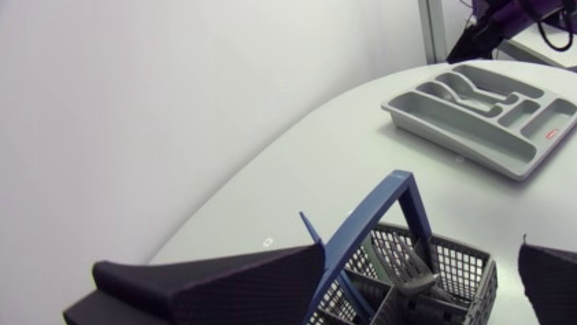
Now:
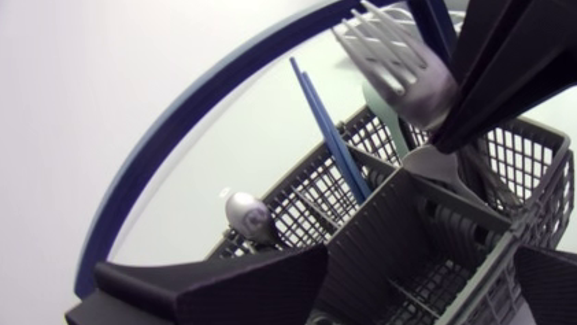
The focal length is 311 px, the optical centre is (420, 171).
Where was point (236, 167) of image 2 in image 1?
[279, 219]
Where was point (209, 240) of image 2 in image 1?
hidden
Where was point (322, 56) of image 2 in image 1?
[364, 115]
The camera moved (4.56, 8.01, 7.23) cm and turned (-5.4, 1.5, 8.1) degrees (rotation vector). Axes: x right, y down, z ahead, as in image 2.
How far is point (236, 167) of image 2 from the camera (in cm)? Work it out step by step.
In image 1: (279, 219)
Lens distortion: too large to triangulate
Depth ~ 44.8 cm
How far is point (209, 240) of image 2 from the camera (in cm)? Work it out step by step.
In image 1: hidden, so can't triangulate
Depth ~ 34.9 cm
